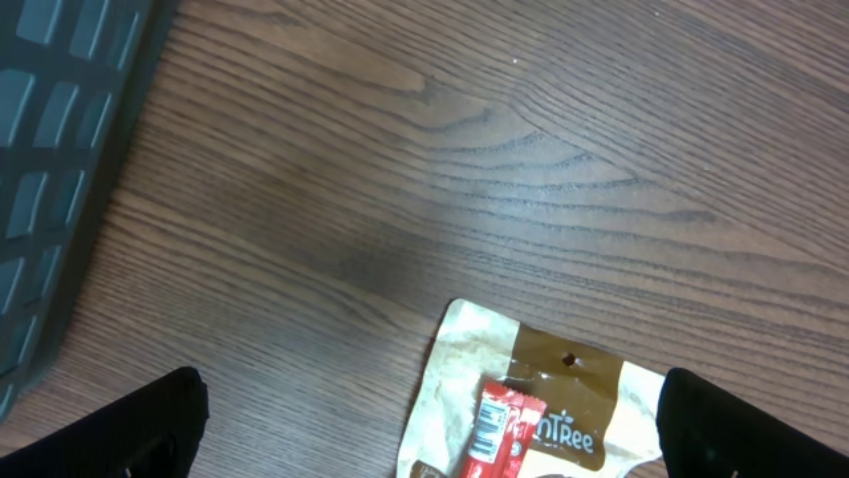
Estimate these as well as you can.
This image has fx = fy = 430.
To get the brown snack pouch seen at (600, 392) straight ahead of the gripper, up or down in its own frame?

down

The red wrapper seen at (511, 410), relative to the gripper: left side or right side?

right

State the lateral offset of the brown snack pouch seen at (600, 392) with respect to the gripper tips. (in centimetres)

right: 10

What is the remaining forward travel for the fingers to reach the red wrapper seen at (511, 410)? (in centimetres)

10

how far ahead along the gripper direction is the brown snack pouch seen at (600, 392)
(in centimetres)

12

